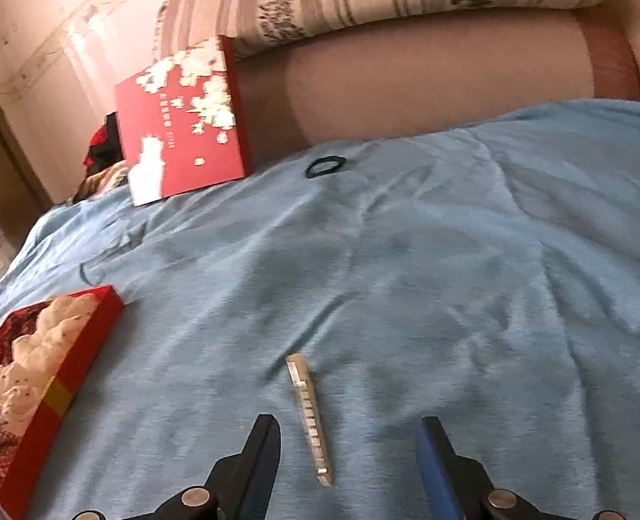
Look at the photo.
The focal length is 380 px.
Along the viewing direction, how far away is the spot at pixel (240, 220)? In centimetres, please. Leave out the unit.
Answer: 42.3
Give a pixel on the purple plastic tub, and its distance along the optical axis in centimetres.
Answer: no purple plastic tub in view
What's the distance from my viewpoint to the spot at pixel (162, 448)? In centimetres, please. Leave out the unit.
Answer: 21.1
